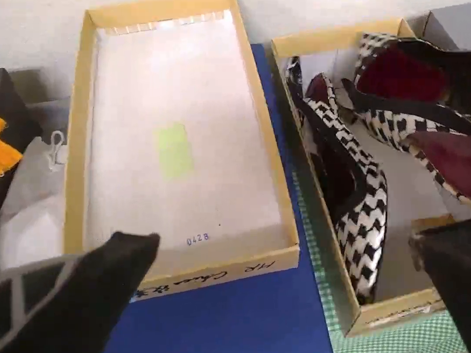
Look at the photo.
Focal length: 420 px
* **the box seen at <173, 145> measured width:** 0.160 meters
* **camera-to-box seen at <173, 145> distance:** 0.349 meters
